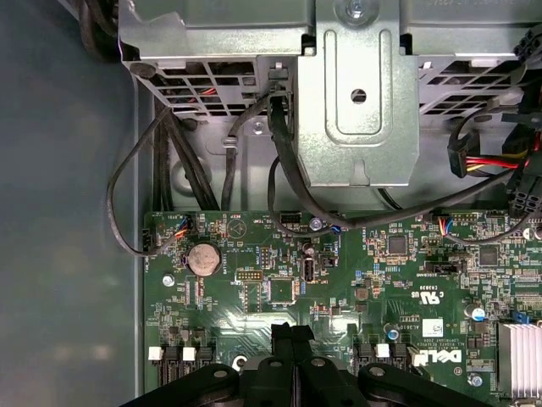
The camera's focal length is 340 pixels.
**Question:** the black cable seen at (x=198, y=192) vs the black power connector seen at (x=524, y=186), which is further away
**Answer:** The black cable.

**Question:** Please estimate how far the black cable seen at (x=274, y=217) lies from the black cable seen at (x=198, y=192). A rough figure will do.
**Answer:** 55 millimetres.

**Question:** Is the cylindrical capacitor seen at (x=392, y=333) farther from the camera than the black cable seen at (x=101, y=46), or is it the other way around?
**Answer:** The cylindrical capacitor.

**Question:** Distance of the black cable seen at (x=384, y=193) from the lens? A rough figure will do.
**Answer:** 218 millimetres.

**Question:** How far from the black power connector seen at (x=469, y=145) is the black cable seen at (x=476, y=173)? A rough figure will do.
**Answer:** 32 millimetres.

